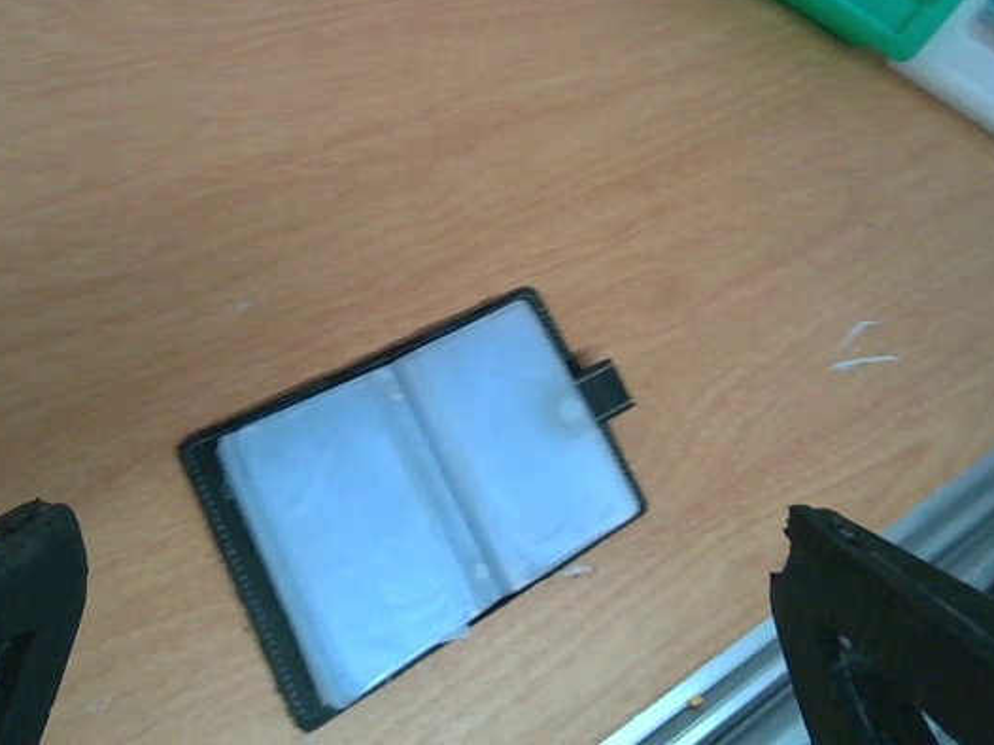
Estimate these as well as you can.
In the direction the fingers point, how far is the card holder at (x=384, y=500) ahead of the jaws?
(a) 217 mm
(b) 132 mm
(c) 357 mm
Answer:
(b)
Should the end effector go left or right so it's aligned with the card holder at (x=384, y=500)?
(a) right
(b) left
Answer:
(b)
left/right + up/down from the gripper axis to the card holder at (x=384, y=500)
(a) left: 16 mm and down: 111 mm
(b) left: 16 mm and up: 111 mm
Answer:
(a)
